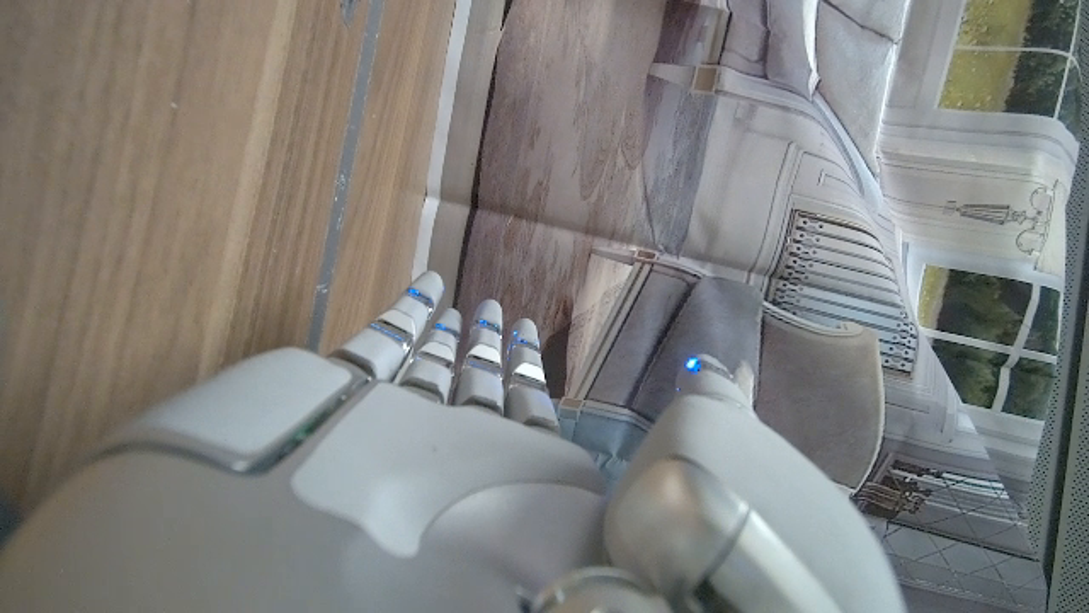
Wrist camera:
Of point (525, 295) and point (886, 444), point (886, 444) is higher.
